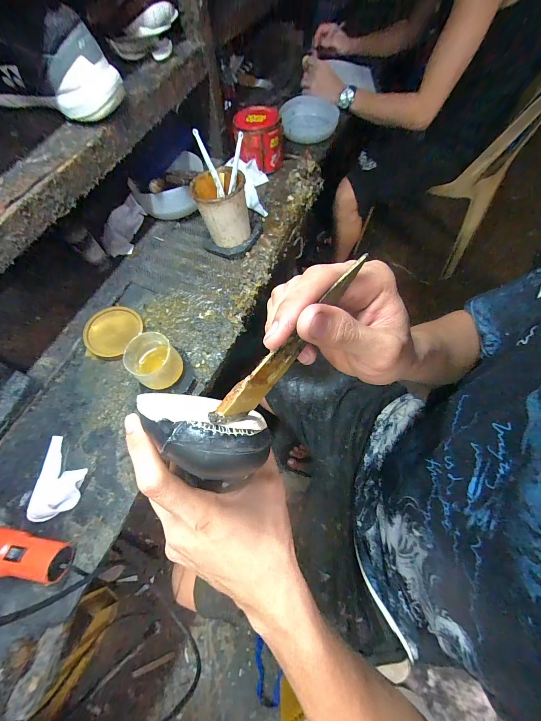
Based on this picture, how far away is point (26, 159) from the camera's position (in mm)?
384

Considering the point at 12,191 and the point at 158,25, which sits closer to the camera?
the point at 12,191

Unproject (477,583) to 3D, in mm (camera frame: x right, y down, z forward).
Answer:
(156, 167, 219)

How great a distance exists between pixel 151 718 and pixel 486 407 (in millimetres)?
1130

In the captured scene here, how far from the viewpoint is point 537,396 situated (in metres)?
0.21

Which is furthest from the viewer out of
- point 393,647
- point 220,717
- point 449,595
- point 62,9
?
point 220,717

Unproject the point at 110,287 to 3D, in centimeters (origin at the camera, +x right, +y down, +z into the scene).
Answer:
(-29.8, -13.7, 54.5)

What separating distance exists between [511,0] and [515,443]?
0.99 metres

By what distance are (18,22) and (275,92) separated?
31.22 inches

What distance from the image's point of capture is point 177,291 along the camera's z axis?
534 mm

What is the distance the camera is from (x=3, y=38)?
1.129 feet

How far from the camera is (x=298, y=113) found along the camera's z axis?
78.1cm

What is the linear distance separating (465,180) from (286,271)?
2.615ft

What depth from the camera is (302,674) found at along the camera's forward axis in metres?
0.21

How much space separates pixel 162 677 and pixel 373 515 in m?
0.89

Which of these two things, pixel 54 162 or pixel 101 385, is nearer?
pixel 54 162

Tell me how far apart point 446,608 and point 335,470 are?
0.24 m

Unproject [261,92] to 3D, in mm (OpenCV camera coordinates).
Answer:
(-28, -807, 877)

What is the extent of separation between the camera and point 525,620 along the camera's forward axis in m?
0.18

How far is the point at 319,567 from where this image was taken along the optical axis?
44.0 centimetres

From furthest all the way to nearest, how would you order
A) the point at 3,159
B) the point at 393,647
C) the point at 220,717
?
the point at 220,717, the point at 3,159, the point at 393,647

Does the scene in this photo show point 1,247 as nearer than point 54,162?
Yes

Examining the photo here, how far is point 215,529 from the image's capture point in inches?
7.99
